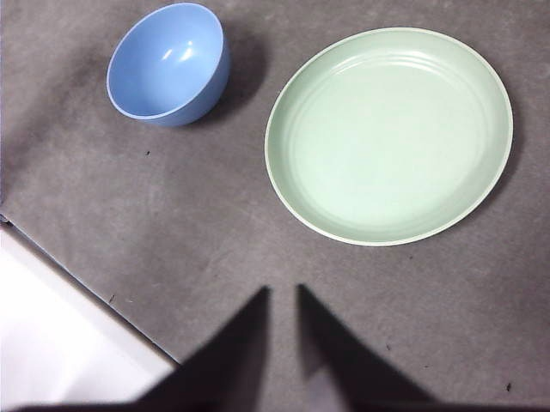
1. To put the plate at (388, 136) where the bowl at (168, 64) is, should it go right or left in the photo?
left
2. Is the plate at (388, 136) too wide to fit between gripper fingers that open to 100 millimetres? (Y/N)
Y
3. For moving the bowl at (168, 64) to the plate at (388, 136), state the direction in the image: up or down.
down
